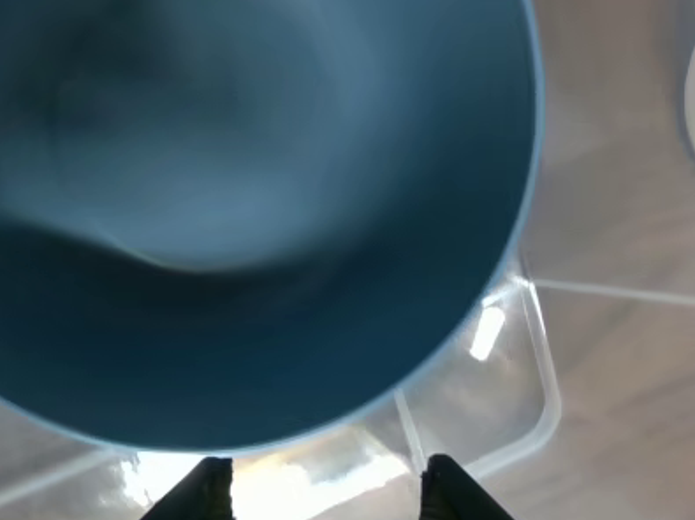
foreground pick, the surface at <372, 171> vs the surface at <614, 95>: The surface at <372, 171>.
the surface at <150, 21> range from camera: 179mm.
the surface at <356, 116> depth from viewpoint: 192mm.
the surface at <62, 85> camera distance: 173mm.
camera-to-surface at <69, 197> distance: 175mm.
